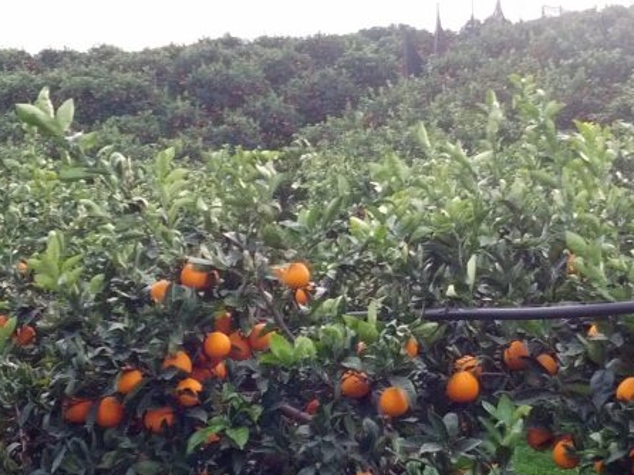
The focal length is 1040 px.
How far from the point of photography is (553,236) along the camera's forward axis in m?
2.72

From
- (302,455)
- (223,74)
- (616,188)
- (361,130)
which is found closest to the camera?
(302,455)

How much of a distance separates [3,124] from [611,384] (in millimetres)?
12293

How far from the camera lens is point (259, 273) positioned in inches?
98.4

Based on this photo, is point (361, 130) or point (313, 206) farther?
point (361, 130)

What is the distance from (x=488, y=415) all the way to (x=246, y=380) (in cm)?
63

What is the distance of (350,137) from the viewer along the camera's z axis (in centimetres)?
1184

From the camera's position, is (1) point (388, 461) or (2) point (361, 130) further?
(2) point (361, 130)

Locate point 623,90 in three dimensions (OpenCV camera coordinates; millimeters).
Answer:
(3398, -1632, 11444)

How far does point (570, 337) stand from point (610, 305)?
431 mm

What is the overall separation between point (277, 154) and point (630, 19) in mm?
13098

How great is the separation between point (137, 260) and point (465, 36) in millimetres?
15395

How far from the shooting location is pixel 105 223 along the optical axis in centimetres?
265

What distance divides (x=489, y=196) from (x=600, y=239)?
44 centimetres

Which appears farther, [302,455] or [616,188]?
[616,188]

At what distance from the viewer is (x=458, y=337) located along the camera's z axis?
8.61 feet

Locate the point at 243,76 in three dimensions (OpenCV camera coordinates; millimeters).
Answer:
(-1100, -2439, 15746)

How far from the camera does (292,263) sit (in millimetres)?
2545

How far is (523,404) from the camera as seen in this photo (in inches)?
92.3

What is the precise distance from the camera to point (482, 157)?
3.18 m

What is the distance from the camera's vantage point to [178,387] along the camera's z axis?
7.99 feet

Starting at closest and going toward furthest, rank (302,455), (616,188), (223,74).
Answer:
(302,455) → (616,188) → (223,74)

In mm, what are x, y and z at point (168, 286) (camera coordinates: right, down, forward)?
(-348, 115, 2462)
